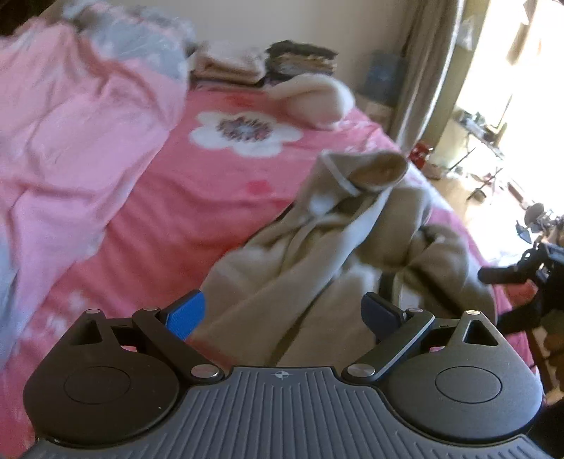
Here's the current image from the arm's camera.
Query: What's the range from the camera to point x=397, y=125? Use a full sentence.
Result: Seen from the camera, point x=397, y=125 lies at a depth of 1597 mm.
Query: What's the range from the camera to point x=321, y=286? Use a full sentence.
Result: Seen from the camera, point x=321, y=286 lies at a depth of 226 mm.
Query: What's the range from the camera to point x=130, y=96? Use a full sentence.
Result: Seen from the camera, point x=130, y=96 lies at a depth of 396 mm.
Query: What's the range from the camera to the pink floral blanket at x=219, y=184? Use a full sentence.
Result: Seen from the camera, the pink floral blanket at x=219, y=184 lies at a depth of 403 mm.
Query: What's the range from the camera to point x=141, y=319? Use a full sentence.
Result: Seen from the camera, point x=141, y=319 lies at a depth of 82 mm.
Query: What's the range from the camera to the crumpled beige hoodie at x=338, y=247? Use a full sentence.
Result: Seen from the camera, the crumpled beige hoodie at x=338, y=247 lies at a depth of 247 mm.
